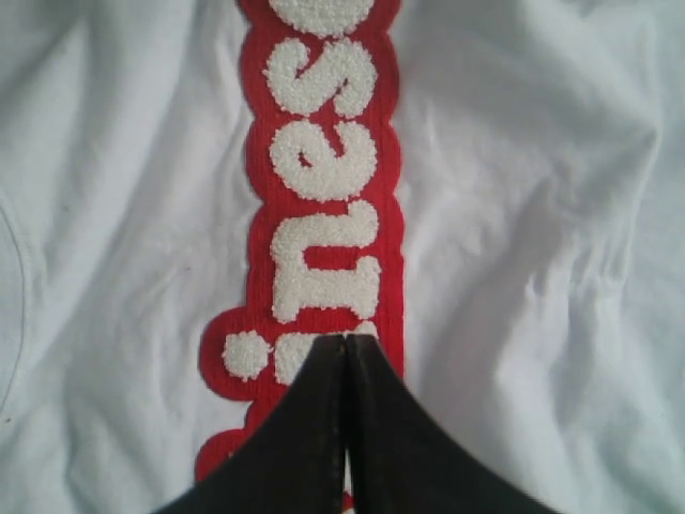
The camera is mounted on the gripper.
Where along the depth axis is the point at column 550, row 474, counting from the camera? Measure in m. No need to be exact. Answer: About 0.21 m from the camera.
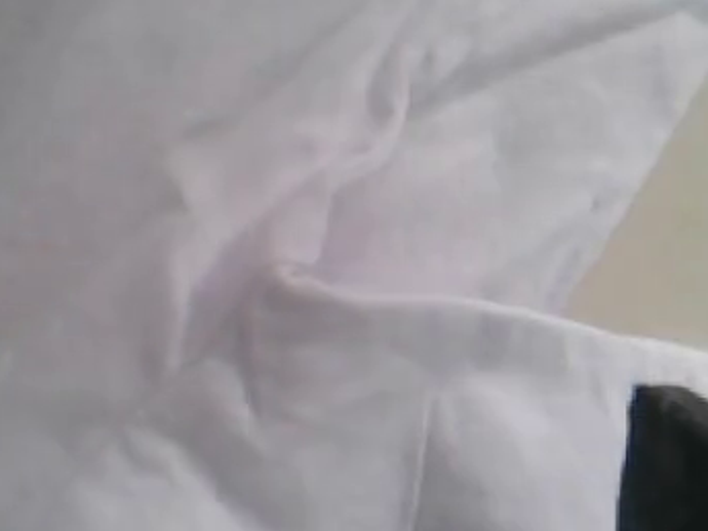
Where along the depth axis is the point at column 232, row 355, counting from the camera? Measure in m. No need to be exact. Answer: About 0.19 m from the camera.
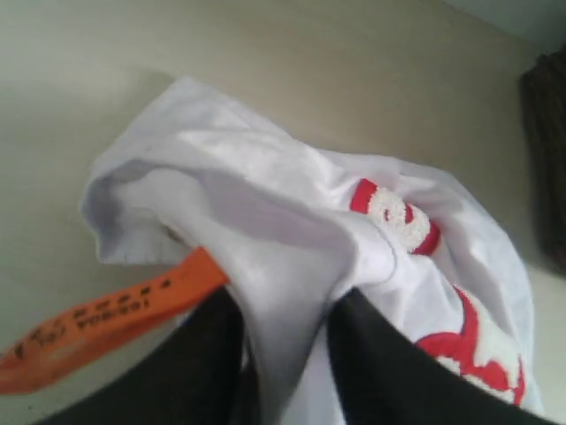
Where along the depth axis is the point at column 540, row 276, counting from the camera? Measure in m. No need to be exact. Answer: About 0.35 m from the camera.
